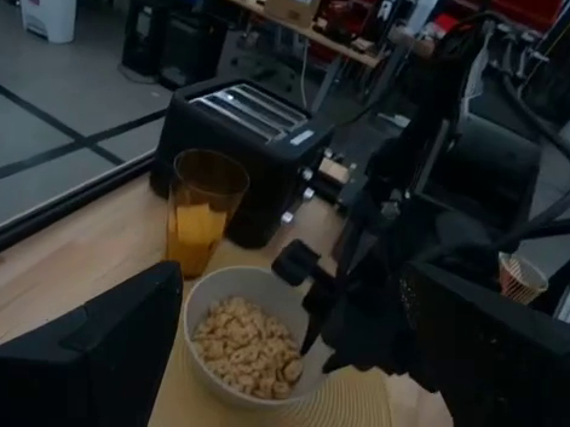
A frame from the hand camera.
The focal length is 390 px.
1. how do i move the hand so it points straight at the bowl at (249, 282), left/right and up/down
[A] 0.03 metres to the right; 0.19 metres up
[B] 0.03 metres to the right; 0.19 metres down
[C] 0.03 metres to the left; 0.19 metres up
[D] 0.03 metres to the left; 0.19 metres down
[D]
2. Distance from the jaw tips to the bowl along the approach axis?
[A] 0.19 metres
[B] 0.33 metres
[B]
